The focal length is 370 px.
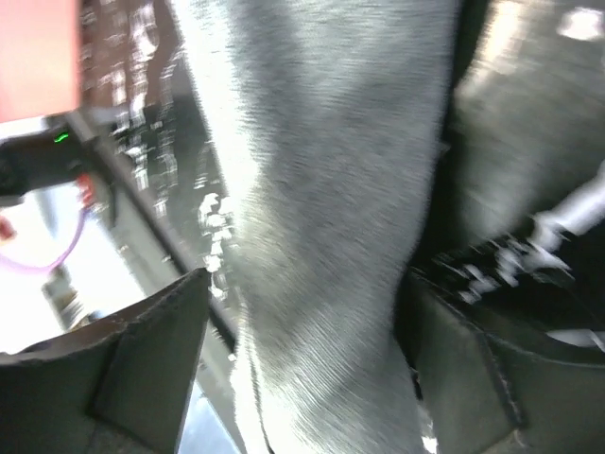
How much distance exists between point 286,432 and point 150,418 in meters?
0.053

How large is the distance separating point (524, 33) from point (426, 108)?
0.099 feet

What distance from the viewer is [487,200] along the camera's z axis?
0.119 metres

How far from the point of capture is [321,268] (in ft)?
0.388

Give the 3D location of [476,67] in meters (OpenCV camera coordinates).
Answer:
(0.050, -0.048, 0.108)

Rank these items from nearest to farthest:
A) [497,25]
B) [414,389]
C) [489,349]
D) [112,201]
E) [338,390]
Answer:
1. [489,349]
2. [497,25]
3. [338,390]
4. [414,389]
5. [112,201]

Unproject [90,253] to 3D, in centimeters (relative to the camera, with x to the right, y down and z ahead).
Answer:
(-35.8, 3.8, 60.9)

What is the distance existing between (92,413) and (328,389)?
0.243ft

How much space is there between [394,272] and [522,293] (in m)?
0.042

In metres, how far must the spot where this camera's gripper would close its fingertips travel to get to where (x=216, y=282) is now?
0.158

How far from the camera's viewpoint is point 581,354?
0.068 meters

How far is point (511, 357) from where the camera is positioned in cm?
6.8

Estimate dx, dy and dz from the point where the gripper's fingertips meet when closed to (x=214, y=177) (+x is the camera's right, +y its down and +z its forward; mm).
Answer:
(-58, -54, 91)

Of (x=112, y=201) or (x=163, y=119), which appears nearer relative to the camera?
(x=163, y=119)

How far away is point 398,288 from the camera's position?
147 mm

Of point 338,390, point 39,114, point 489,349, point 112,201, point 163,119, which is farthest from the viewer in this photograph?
point 112,201

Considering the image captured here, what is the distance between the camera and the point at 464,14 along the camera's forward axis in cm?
10.6

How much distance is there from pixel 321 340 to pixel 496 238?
6.6 cm

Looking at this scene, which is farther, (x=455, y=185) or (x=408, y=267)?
(x=408, y=267)

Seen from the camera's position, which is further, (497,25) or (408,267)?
(408,267)

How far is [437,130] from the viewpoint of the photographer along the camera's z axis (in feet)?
0.393

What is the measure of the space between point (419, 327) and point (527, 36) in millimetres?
91

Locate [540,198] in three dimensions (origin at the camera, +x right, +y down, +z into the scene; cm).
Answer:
(6.9, -1.0, 10.7)

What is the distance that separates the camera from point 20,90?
1.072 ft

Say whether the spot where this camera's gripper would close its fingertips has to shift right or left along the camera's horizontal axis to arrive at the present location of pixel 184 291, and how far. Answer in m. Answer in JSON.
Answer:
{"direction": "left", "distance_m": 0.037}

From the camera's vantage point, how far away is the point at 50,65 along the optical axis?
326 millimetres

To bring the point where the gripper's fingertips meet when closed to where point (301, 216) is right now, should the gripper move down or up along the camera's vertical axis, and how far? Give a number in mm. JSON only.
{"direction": "up", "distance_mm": 24}
